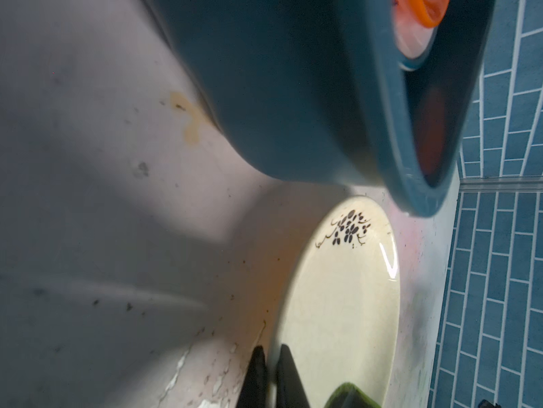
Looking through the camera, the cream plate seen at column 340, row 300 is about 142 mm away.
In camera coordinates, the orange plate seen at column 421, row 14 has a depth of 106 mm.
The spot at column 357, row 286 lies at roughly 158 mm from the camera.
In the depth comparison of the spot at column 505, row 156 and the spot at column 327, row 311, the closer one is the spot at column 327, row 311.
